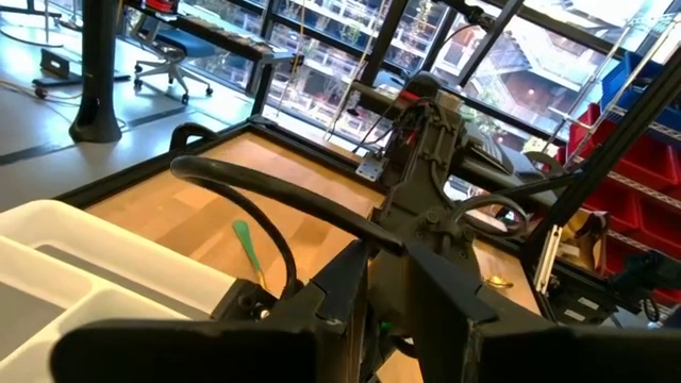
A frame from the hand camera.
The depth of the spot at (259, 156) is 0.74 meters.
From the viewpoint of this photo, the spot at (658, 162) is 2.04 meters away.
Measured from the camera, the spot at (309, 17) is 3.22 meters away.
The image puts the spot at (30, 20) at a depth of 3.07 meters.
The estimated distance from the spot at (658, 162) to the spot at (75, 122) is 3.48 meters.
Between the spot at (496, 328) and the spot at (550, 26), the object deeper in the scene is the spot at (550, 26).
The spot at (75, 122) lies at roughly 2.01 meters from the camera.
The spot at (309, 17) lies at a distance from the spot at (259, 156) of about 2.94 meters.
